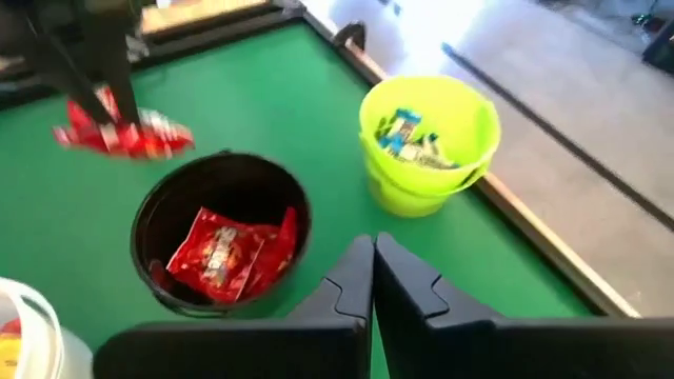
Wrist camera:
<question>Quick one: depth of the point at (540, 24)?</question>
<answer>2.38 m</answer>
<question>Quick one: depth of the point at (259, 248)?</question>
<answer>0.35 m</answer>
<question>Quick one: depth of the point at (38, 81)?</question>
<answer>0.50 m</answer>
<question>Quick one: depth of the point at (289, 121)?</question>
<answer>0.51 m</answer>
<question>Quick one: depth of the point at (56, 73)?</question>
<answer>0.18 m</answer>
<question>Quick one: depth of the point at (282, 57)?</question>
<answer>0.59 m</answer>
